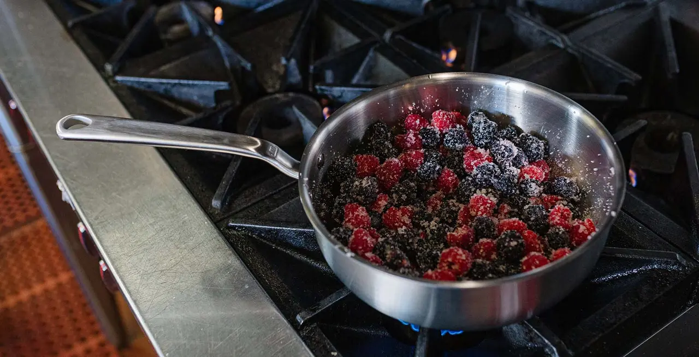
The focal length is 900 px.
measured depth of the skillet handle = 26.9 inches
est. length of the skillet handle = 7.4 inches
